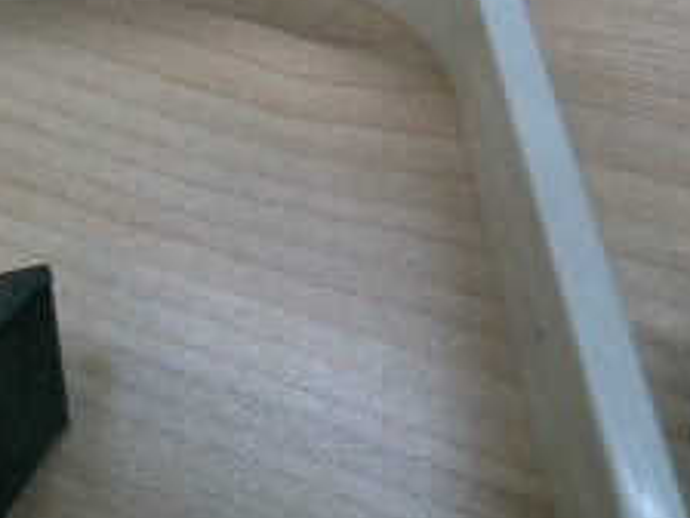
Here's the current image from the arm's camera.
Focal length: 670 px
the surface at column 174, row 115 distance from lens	4.7 in
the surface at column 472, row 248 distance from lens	4.4 in
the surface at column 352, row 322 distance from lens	4.1 in
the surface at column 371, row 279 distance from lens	4.2 in
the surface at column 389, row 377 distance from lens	4.0 in
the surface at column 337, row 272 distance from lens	4.2 in
